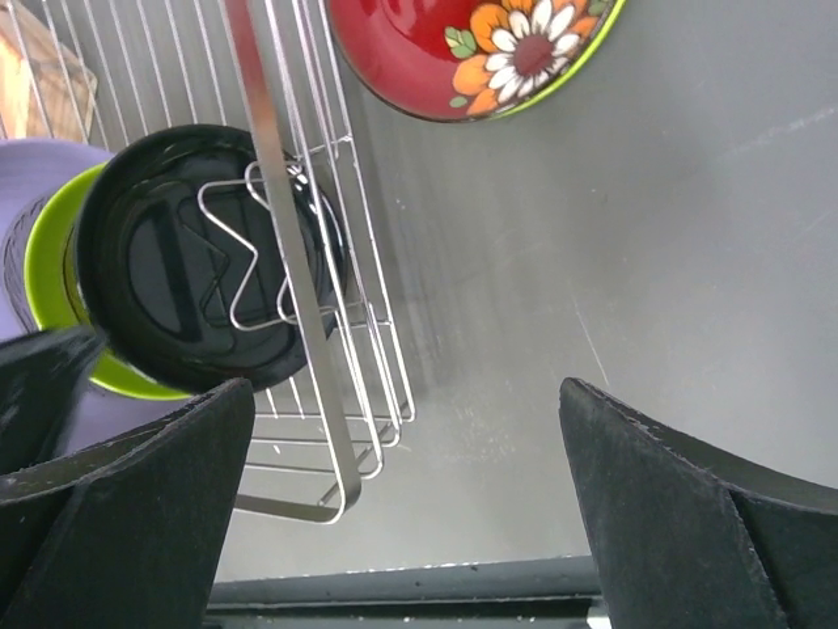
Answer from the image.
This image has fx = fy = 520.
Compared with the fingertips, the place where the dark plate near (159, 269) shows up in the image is higher.
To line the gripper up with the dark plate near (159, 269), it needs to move 135 mm to the left.
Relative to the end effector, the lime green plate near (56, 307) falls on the left.
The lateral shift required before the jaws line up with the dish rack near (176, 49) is 179 mm to the left.
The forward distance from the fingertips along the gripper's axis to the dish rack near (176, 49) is 324 mm.
